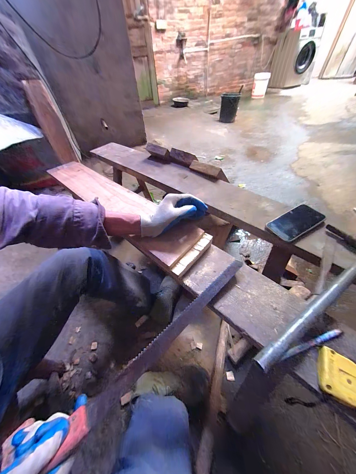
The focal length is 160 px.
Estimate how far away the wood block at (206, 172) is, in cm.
62.9
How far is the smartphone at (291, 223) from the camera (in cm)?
45.1
